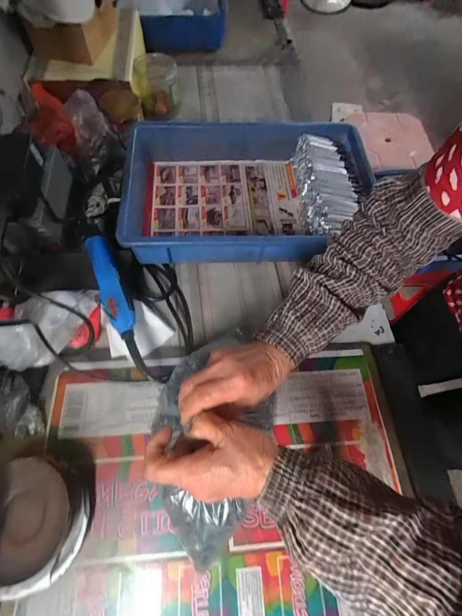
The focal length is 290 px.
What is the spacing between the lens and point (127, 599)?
0.32 meters

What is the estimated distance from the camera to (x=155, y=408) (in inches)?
15.96

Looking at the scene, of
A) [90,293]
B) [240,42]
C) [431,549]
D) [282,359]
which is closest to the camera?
[431,549]

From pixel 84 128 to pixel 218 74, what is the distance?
44.4 centimetres

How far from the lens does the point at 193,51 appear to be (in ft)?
2.58

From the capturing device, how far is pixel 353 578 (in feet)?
0.68

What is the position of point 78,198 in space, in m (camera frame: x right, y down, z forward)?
(-0.301, -0.215, 0.571)

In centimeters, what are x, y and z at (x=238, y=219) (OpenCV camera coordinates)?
(1.5, -16.8, 54.8)

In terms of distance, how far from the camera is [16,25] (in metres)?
0.53

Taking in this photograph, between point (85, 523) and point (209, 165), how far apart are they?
62.6 cm

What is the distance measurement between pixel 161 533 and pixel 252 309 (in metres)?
0.32

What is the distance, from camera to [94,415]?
398 millimetres

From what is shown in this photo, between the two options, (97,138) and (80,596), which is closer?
(80,596)

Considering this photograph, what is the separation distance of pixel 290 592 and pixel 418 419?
1.309 feet

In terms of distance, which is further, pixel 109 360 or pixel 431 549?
pixel 109 360

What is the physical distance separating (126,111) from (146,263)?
373 mm

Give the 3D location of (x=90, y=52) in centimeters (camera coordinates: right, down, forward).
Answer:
(-30.2, -54.7, 62.3)

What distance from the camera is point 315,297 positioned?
13.33 inches

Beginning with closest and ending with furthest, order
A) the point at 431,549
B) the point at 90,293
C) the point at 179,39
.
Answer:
the point at 431,549 < the point at 90,293 < the point at 179,39

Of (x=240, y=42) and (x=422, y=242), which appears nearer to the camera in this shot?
(x=422, y=242)

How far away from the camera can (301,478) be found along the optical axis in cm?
22.9

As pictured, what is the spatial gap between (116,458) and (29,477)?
0.10 meters

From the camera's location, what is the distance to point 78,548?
332 mm
